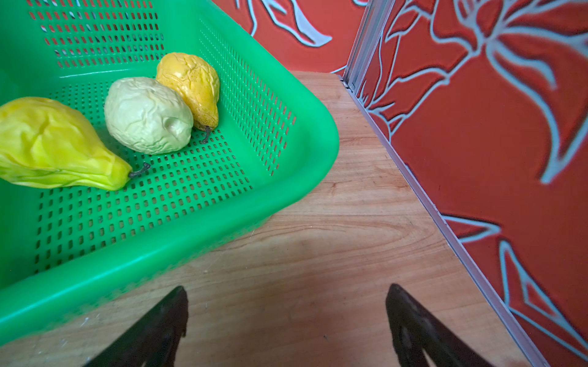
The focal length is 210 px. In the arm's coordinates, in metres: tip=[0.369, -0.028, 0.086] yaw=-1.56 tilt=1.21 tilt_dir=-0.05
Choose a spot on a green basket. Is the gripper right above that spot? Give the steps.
Green basket: pixel (88, 241)
Where the gripper would land: (273, 327)
Error right in the picture ≈ -0.148 m
Error up in the picture ≈ 0.046 m
Picture right, in the arm's axes = (cos(yaw), sin(yaw)) = (cos(-1.56), sin(-1.56)) = (0.011, -1.000)
Picture up, in the arm's axes = (-sin(yaw), cos(yaw)) = (1.000, 0.011)
Move = error right × picture right + error up × picture up = -0.148 × (0.011, -1.000) + 0.046 × (1.000, 0.011) = (0.044, 0.149) m
Goal = tip + move = (0.369, -0.028) + (0.044, 0.149) = (0.413, 0.121) m
Length of the move = √(0.044² + 0.149²) = 0.155 m
Lined up (within 0.02 m)? 0.155 ≥ 0.02, so no
